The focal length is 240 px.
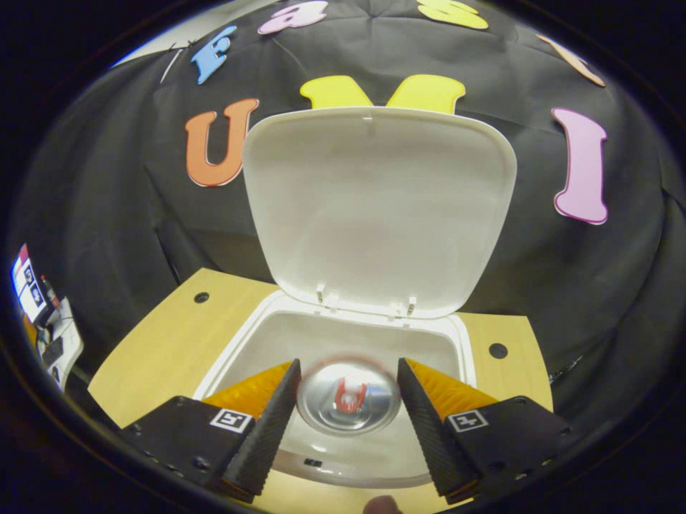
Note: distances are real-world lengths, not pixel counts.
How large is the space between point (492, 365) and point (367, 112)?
52.4 cm

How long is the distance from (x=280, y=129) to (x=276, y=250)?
0.352 ft

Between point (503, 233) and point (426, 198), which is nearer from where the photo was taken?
point (426, 198)

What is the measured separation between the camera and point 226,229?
2.089 feet

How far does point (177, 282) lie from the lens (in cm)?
81.0

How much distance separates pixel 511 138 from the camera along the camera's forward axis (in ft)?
0.971

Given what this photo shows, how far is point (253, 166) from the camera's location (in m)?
0.142

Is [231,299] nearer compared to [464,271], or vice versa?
[464,271]

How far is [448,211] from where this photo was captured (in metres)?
0.141

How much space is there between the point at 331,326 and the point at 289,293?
52 millimetres

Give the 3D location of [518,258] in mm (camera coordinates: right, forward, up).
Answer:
(381, 408, 9)

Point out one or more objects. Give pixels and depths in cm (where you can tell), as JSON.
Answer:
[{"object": "pop can", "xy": [348, 396]}, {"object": "white desktop bin", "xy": [227, 357], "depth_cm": 14.6}]

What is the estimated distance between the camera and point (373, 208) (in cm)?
15.2

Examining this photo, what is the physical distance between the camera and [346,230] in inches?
6.54

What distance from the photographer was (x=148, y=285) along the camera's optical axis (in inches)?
29.05

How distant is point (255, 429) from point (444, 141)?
182mm

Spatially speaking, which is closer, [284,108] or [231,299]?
[284,108]

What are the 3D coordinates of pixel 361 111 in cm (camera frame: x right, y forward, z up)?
(1.0, 11.0, 9.5)
